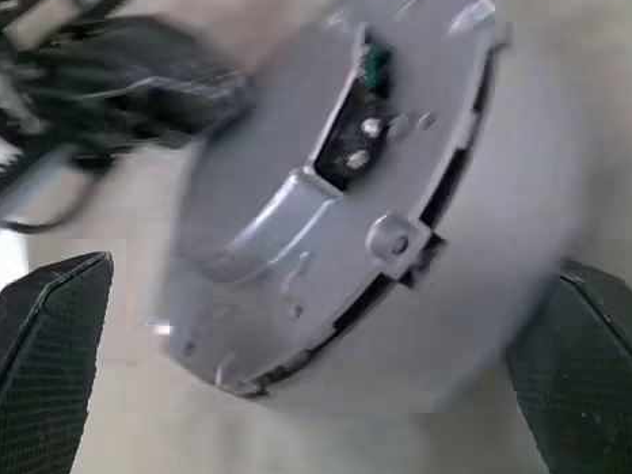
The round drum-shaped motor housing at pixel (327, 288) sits 8 cm from the camera.
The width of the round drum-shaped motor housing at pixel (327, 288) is 7 cm.
